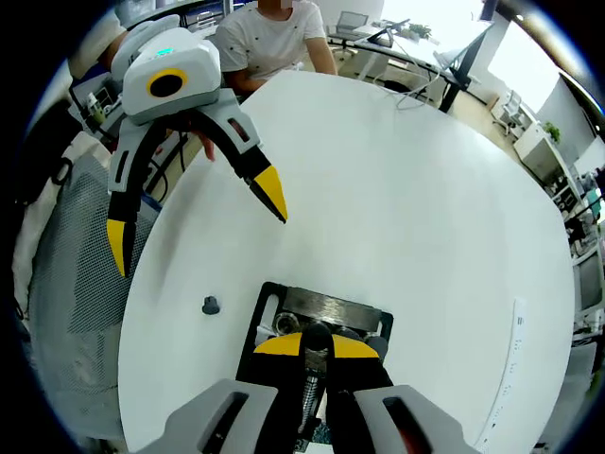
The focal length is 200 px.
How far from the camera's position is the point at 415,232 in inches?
9.08

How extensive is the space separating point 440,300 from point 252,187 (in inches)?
9.41

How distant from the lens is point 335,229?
22.6 centimetres

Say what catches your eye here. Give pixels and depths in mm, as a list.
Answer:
- rubber stopper (317, 331): 122 mm

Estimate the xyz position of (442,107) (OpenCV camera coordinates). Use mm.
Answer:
(437, -444, 452)

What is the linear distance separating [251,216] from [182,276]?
11.1 centimetres

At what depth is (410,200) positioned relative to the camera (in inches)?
9.77

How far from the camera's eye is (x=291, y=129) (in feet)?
0.94

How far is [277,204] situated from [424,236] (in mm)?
187

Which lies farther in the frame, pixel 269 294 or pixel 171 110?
pixel 269 294

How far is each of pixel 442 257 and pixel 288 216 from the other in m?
0.20

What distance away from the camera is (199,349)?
6.63 inches

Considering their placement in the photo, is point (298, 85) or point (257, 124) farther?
point (298, 85)

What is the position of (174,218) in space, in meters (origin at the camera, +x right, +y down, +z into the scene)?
(-0.184, -0.030, 0.222)

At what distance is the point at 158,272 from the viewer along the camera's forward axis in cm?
19.4

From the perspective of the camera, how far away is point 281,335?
0.14 meters

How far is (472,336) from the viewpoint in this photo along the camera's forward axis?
0.18 meters
